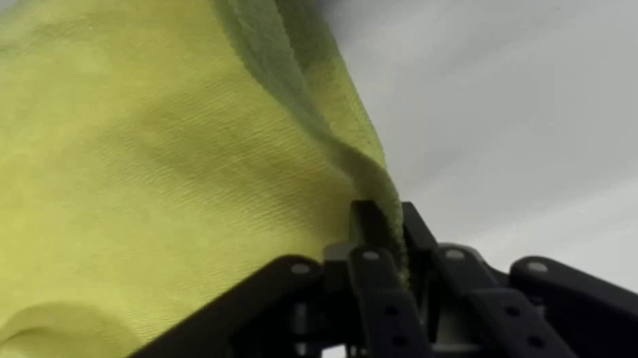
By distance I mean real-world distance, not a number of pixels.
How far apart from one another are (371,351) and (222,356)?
27 millimetres

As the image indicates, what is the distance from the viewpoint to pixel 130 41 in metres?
0.197

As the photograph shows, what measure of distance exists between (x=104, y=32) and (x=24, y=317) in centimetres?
18.6

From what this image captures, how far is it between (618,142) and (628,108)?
0.021 metres

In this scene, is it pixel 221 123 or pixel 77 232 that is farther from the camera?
pixel 77 232

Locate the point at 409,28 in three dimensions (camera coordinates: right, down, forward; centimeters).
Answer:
(4.0, -6.7, 22.1)

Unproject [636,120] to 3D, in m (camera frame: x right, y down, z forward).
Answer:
(0.165, -0.031, 0.266)

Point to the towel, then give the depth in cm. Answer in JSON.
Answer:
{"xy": [97, 177], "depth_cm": 23.0}

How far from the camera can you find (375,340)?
90 millimetres

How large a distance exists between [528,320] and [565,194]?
0.221 meters

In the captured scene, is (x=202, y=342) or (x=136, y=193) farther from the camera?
(x=136, y=193)

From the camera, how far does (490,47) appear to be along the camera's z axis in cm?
23.2

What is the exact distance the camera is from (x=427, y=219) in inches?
11.50

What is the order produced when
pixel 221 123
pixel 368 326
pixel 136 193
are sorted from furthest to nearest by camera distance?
pixel 136 193 → pixel 221 123 → pixel 368 326

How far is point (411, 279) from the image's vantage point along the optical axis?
0.149 m

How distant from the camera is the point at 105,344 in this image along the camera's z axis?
0.937 ft

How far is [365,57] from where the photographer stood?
22.6 centimetres

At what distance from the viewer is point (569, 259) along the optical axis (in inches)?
12.92
